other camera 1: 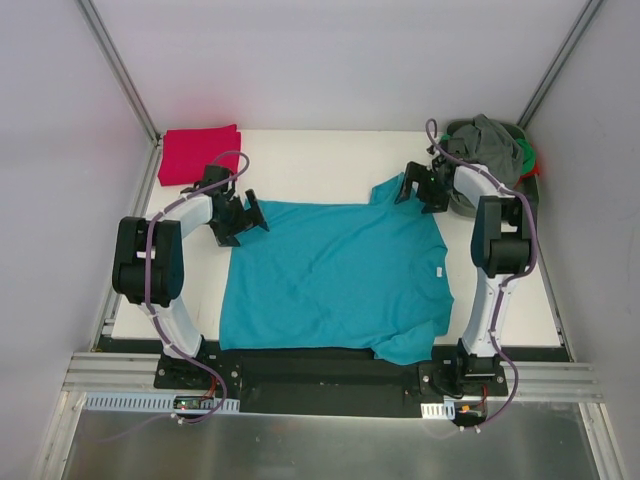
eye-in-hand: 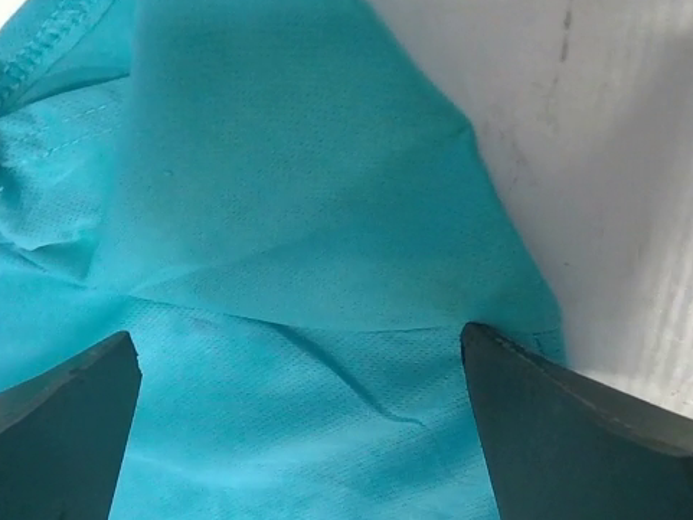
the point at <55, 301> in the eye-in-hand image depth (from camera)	201mm
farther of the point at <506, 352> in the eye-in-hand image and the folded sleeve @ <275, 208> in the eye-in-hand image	the folded sleeve @ <275, 208> in the eye-in-hand image
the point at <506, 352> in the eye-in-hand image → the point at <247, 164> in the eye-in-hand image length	81mm
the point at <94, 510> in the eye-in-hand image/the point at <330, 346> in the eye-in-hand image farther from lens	the point at <330, 346> in the eye-in-hand image
